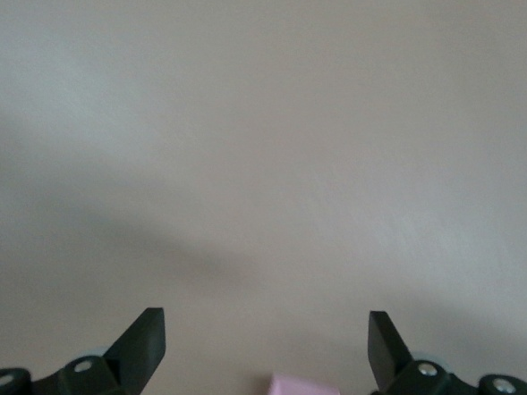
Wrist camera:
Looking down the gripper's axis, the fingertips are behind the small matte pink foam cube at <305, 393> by 15 centimetres.
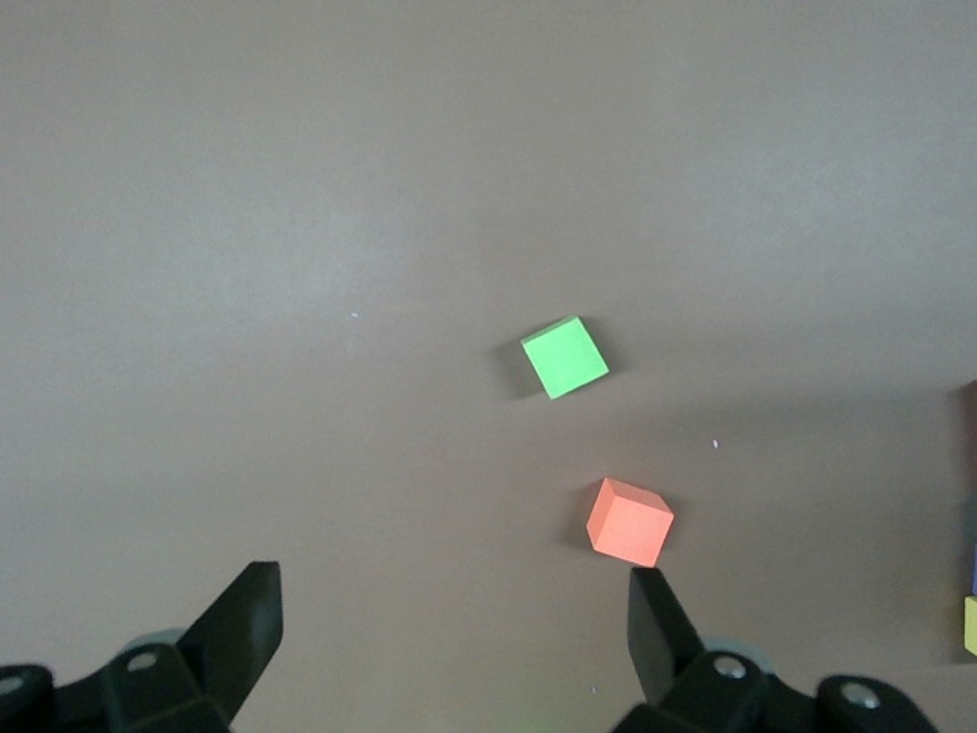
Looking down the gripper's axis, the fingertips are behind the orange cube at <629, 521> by 41 centimetres.
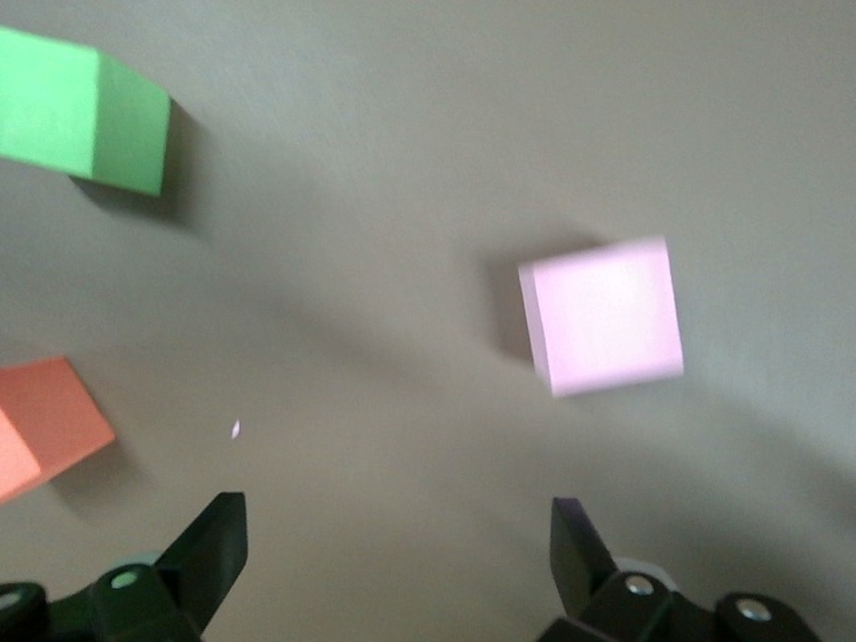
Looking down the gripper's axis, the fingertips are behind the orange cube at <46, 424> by 12 centimetres.
